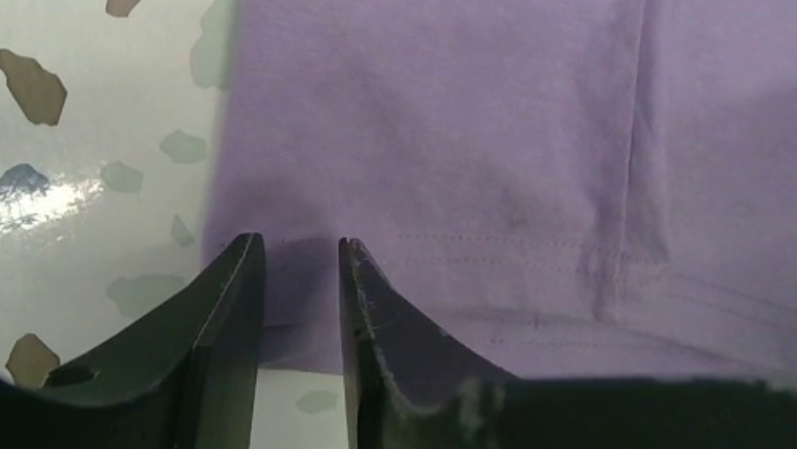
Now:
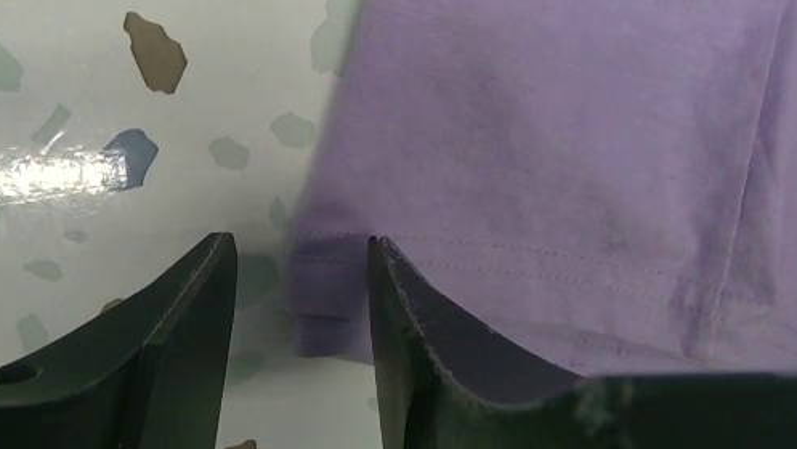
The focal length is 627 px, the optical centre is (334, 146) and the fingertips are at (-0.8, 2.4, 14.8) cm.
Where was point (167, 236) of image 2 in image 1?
[71, 266]
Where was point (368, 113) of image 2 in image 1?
[256, 122]
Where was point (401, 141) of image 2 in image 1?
[293, 146]
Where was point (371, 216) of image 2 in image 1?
[275, 223]
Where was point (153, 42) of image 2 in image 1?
[29, 76]
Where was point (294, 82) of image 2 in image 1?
[178, 100]
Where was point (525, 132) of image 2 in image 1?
[413, 124]
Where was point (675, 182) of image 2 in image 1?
[566, 155]
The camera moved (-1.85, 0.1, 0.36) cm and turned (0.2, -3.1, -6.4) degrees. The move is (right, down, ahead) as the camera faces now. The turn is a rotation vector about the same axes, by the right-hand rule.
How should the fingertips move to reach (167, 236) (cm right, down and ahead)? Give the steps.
Match in image 1: (71, 266)
Lens distortion: small
Without the rotation = (71, 266) rotated by (-0.2, 3.1, 6.4) degrees = (98, 238)
Parallax in x = 98 − 167 = -69 px
Pixels from centre = 98 − 334 = -236 px
Depth = (focal length × move right − pixels from centre × move ahead) ÷ parallax = (627 × (-1.85) − (-236) × 0.36) ÷ (-69) = (-1159.95 − (-84.96)) ÷ (-69) = -1074.99 ÷ (-69) = 15.6 cm
Right of the camera = (x − centre x) × depth ÷ focal length = (167 − 334) × 15.6 ÷ 627 = -4.2 cm
Down from the camera = (y − centre y) × depth ÷ focal length = (236 − 146) × 15.6 ÷ 627 = 2.2 cm
Offset = (right, down, depth) − fingertips = (-4.2, 2.2, 15.6) − (-0.8, 2.4, 14.8) = (-3.4, -0.2, 0.8) cm
If I closed now, would that point be between the fingertips? maybe
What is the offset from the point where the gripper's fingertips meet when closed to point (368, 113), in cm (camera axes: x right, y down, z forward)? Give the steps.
Match in image 1: (256, 122)
Lens distortion: small
Without the rotation = (256, 122) rotated by (-0.2, 3.1, 6.4) degrees = (293, 118)
Parallax in x = 293 − 368 = -75 px
Pixels from centre = 293 − 334 = -41 px
Depth = (focal length × move right − pixels from centre × move ahead) ÷ parallax = (627 × (-1.85) − (-41) × 0.36) ÷ (-75) = (-1159.95 − (-14.76)) ÷ (-75) = -1145.19 ÷ (-75) = 15.3 cm
Right of the camera = (x − centre x) × depth ÷ focal length = (368 − 334) × 15.3 ÷ 627 = 0.8 cm
Down from the camera = (y − centre y) × depth ÷ focal length = (113 − 146) × 15.3 ÷ 627 = -0.8 cm
Offset = (right, down, depth) − fingertips = (0.8, -0.8, 15.3) − (-0.8, 2.4, 14.8) = (1.6, -3.2, 0.5) cm
If I closed now, would that point be between the fingertips? no
